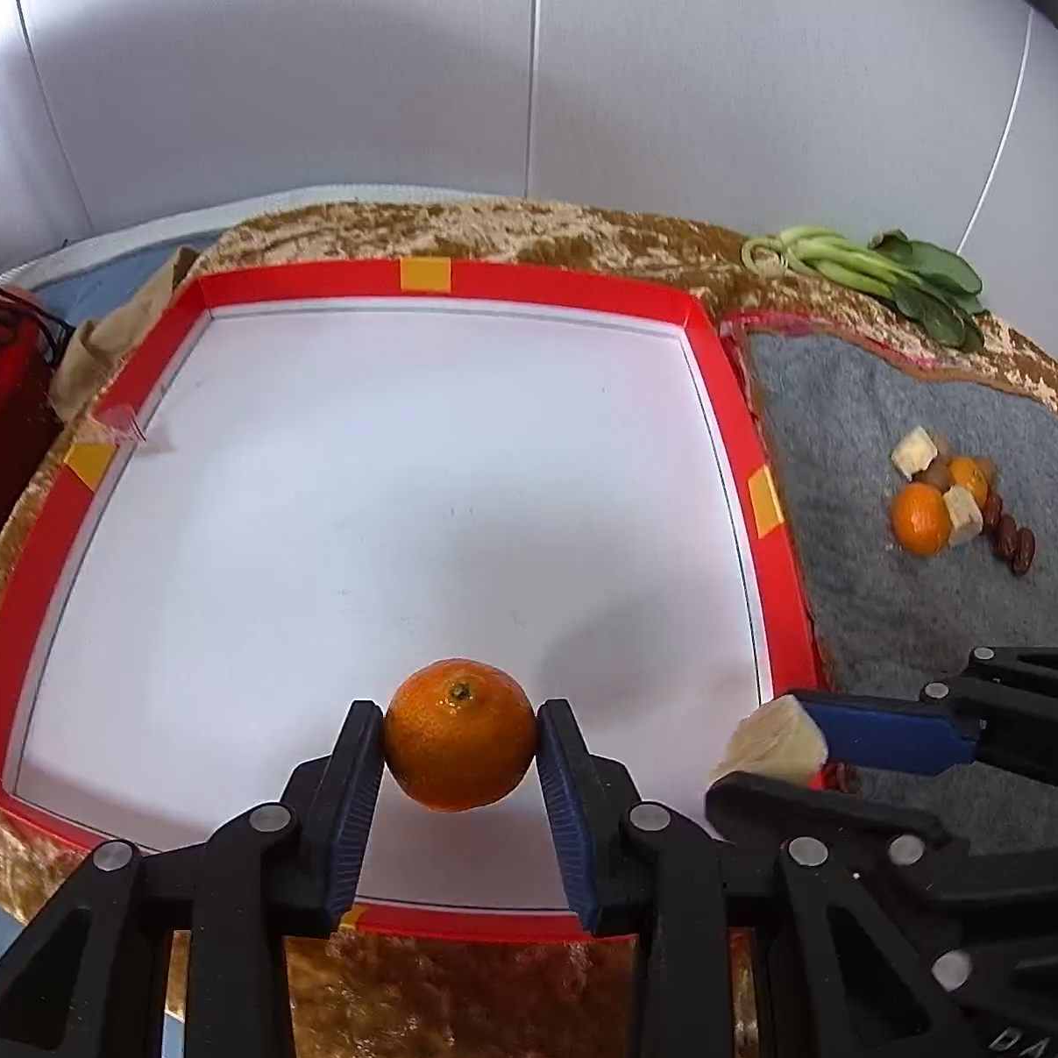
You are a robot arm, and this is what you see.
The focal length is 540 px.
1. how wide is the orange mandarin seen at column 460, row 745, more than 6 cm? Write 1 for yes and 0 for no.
0
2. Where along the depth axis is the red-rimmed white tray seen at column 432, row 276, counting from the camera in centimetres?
23.3 cm
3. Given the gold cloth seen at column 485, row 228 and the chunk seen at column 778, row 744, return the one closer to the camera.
the chunk
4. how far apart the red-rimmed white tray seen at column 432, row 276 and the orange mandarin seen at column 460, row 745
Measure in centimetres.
22.2 cm
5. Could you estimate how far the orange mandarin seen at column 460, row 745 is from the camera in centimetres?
9.8 cm
